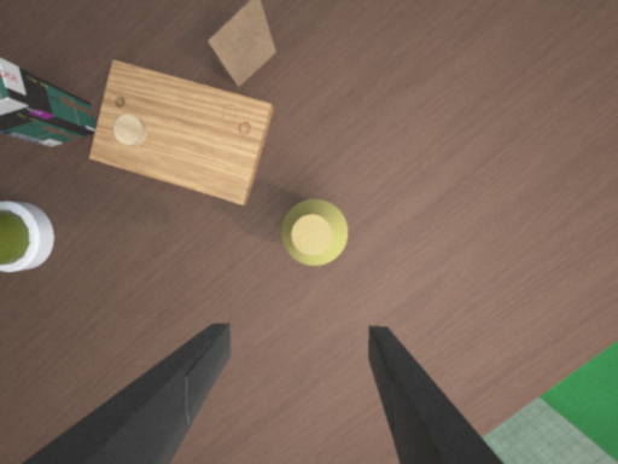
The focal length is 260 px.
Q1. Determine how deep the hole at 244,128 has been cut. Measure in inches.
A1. 0.3 inches

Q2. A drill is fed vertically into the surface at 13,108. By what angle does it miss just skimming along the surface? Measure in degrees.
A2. 1 deg

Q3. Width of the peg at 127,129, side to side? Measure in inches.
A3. 1.4 inches

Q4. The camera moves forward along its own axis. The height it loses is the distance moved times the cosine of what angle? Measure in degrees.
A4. 5 deg

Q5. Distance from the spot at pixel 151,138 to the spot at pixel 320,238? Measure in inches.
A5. 10.4 inches

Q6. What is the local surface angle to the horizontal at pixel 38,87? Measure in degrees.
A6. 90 deg

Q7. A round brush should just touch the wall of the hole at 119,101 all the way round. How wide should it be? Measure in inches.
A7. 0.5 inches

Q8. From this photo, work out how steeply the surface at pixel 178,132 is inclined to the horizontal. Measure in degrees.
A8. 0 deg

